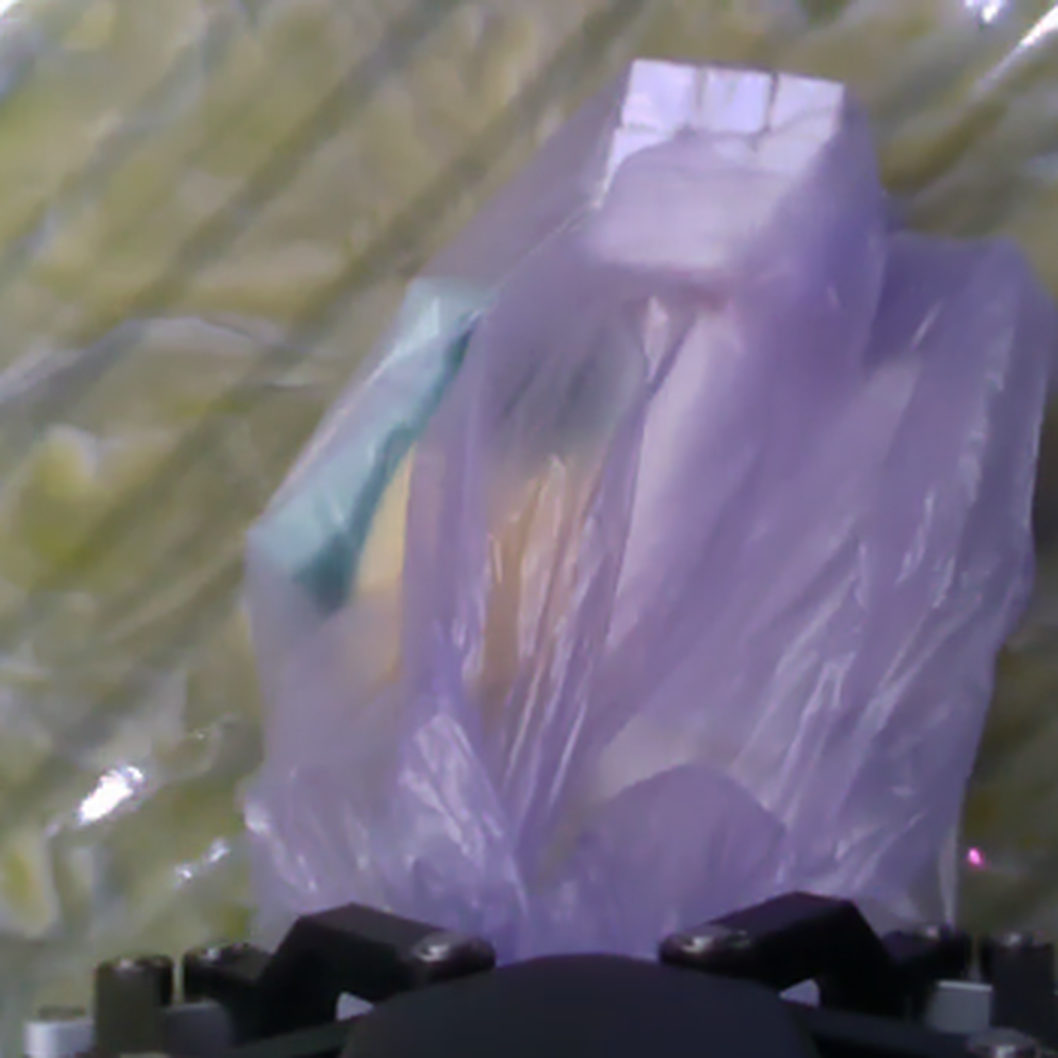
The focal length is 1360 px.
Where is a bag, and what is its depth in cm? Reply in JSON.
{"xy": [790, 530], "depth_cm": 31.2}
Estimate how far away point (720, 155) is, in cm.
34.0
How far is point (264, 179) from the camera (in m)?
0.417
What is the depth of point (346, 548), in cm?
33.5
